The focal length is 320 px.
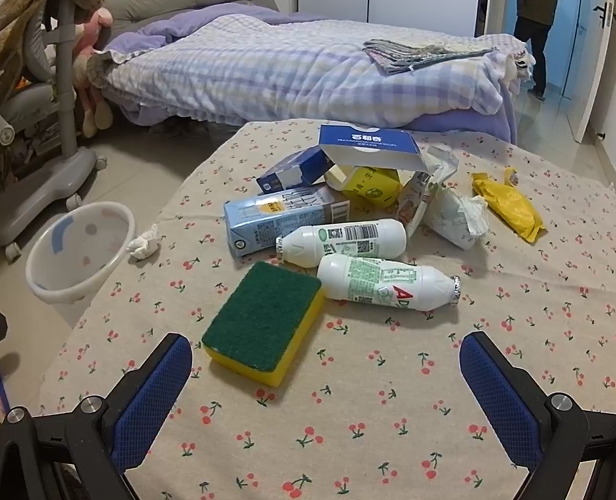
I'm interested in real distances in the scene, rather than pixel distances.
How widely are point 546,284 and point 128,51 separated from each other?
5.262ft

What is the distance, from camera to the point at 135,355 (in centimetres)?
22.8

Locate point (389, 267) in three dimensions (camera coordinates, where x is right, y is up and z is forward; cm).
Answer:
(6.6, -1.5, 25.3)

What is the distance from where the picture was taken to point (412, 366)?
218 millimetres

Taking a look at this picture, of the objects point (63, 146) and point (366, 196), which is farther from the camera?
point (63, 146)

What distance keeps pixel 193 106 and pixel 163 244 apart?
2.175ft

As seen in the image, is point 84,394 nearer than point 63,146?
Yes

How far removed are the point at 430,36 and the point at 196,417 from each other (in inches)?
63.08

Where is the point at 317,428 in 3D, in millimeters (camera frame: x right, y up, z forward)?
(4, -117, 188)

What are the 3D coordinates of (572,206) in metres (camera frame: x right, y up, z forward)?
(0.402, 0.065, 0.364)

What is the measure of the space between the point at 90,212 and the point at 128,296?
0.778 feet

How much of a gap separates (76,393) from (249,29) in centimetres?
150.5

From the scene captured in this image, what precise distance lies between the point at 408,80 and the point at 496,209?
0.256 m

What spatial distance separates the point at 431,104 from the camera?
45.2 cm

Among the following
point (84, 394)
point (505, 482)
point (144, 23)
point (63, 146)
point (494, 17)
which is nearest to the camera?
point (505, 482)

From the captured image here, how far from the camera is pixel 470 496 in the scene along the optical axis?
139 mm

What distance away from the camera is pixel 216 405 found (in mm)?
200

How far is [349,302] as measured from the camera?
0.868 ft

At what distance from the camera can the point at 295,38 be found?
800 millimetres

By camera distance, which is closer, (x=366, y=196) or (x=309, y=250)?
(x=309, y=250)

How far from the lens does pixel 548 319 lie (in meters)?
0.235

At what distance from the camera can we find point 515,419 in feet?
0.204

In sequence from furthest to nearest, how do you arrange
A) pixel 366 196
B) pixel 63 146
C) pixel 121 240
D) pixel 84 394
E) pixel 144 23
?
pixel 144 23 > pixel 63 146 > pixel 121 240 > pixel 366 196 > pixel 84 394
